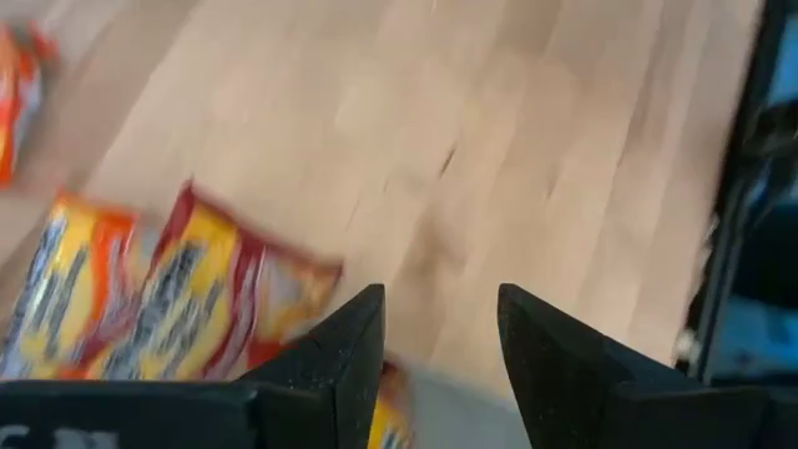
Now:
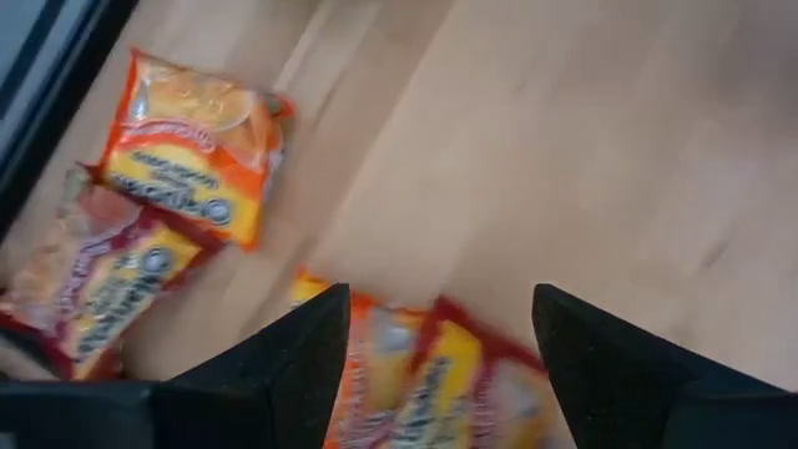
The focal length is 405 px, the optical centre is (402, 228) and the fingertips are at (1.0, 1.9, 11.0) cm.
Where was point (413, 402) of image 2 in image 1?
[160, 281]
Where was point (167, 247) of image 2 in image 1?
out of view
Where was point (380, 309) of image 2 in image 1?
[150, 228]
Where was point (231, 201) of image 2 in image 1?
out of view
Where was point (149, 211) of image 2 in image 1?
out of view
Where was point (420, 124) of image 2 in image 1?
[195, 62]
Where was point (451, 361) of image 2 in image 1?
[207, 249]
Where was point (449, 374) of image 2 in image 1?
[205, 262]
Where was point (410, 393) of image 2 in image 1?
[156, 273]
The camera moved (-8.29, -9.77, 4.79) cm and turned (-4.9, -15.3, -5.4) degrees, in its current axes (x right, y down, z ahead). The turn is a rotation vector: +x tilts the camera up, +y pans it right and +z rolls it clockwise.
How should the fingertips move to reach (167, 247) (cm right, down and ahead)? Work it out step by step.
Same point in image 1: out of view, so can't triangulate
Depth by eye ≈ 28.4 cm
Right of the camera = (x - centre x) * depth / focal length = (167 - 402) * 28.4 / 405 = -16.5 cm
Down from the camera = (y - centre y) * depth / focal length = (247 - 228) * 28.4 / 405 = 1.3 cm
Offset = (right, down, depth) - fingertips = (-16.5, 1.3, 28.4) - (1.0, 1.9, 11.0) = (-17.5, -0.6, 17.4) cm
Between the fingers? no
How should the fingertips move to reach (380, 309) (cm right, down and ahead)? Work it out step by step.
Same point in image 1: (150, 228)
Lens distortion: small
Without the rotation = (150, 228) rotated by (4.9, 15.3, 5.4) degrees = (283, 179)
Parallax in y = 179 - 309 = -130 px
Pixels from centre = 179 - 228 = -49 px
Depth = (focal length * move down - pixels from centre * move ahead) / parallax = (405 * (-9.77) - (-49) * 4.79) / (-130) = (-3956.85 - (-234.71)) / (-130) = -3722.14 / (-130) = 28.6 cm
Right of the camera = (x - centre x) * depth / focal length = (380 - 402) * 28.6 / 405 = -1.6 cm
Down from the camera = (y - centre y) * depth / focal length = (309 - 228) * 28.6 / 405 = 5.7 cm
Offset = (right, down, depth) - fingertips = (-1.6, 5.7, 28.6) - (1.0, 1.9, 11.0) = (-2.6, 3.8, 17.6) cm
Between the fingers? no
